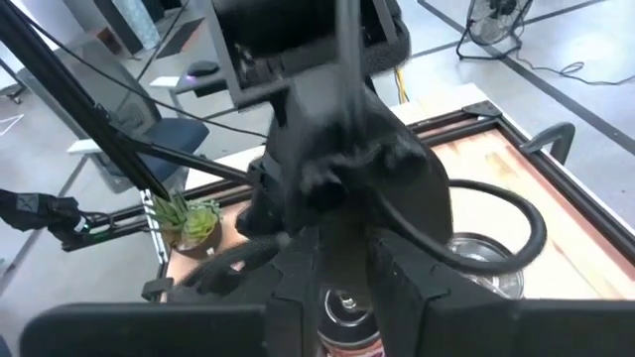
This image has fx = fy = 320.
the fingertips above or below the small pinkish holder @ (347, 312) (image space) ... above
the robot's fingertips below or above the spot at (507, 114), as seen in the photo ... below
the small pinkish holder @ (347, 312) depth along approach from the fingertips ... 11 cm
